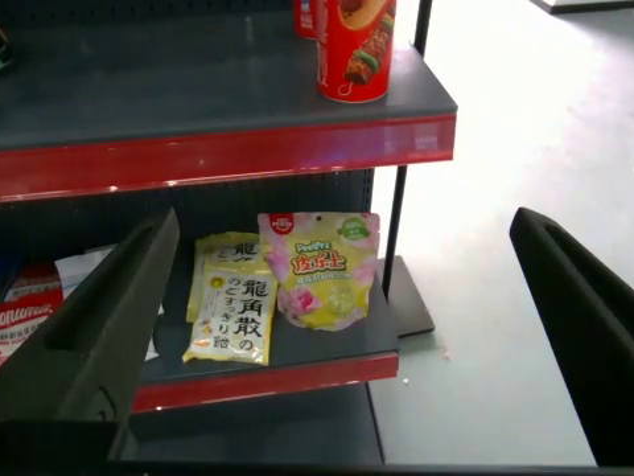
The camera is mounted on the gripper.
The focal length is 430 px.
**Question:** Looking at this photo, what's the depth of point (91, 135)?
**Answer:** approx. 0.348 m

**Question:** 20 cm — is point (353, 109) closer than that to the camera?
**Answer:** no

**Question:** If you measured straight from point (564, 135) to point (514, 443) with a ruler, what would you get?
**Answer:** approx. 1.485 m

